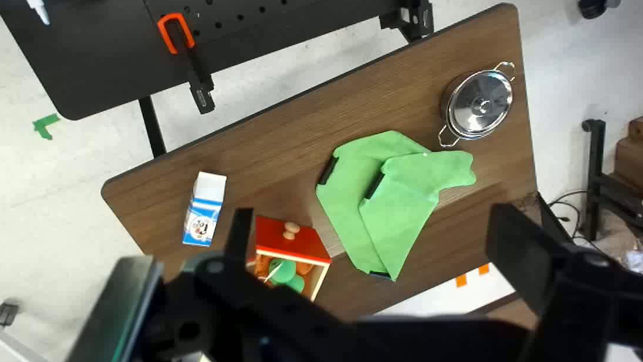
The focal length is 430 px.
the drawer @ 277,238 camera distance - 62.5 centimetres
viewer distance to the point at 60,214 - 134.0 centimetres
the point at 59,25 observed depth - 43.7 centimetres
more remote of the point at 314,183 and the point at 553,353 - the point at 314,183
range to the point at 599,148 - 170.0 centimetres
